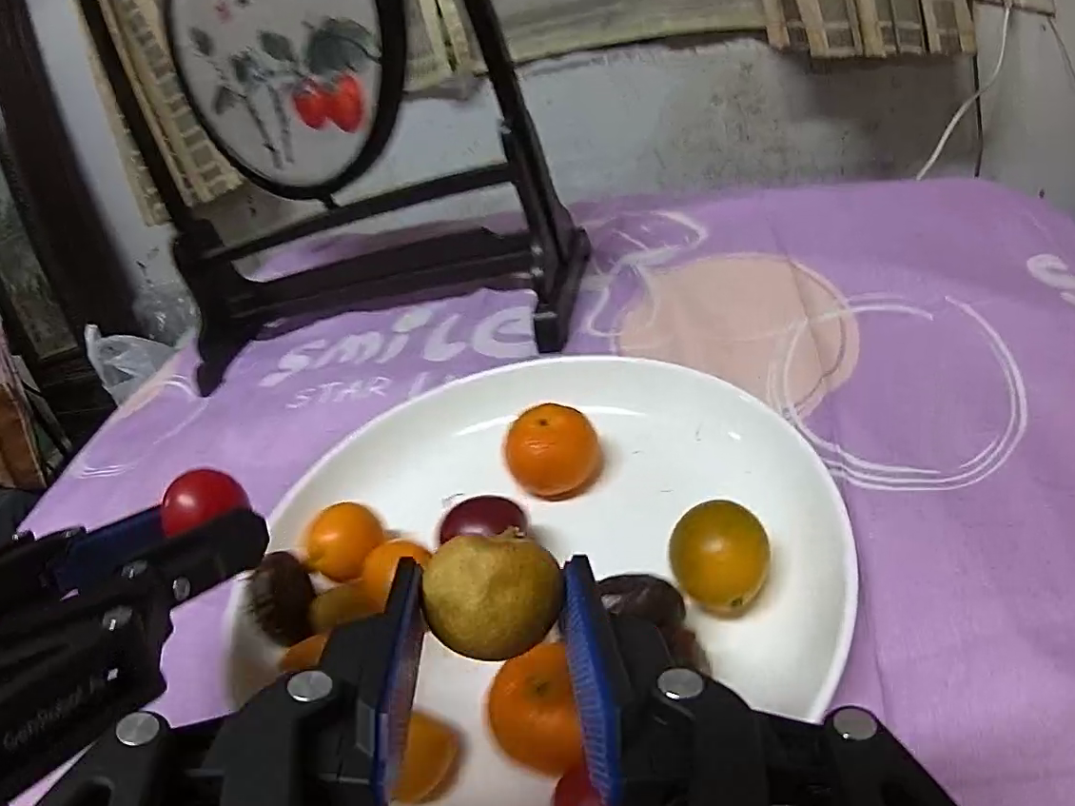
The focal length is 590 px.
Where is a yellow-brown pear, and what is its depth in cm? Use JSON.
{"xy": [493, 593], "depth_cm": 10.8}
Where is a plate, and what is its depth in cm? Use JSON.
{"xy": [791, 663], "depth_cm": 16.7}
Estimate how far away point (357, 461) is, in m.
0.304
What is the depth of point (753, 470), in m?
0.236
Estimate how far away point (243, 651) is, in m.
0.218
